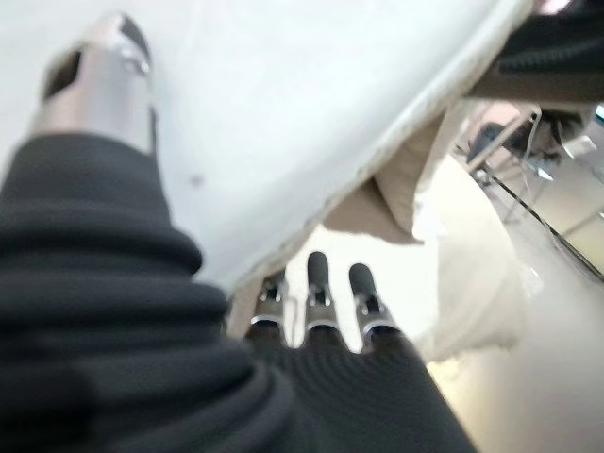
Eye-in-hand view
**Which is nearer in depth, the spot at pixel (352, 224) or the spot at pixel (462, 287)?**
The spot at pixel (352, 224)

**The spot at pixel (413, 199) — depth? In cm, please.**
Around 29.0 centimetres

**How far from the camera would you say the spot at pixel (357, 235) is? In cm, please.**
Around 31.0 centimetres

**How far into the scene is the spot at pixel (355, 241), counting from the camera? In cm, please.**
Around 30.9 centimetres

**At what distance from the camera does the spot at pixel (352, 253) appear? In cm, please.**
Around 30.5 centimetres

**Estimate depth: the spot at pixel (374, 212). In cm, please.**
Around 33.6 centimetres

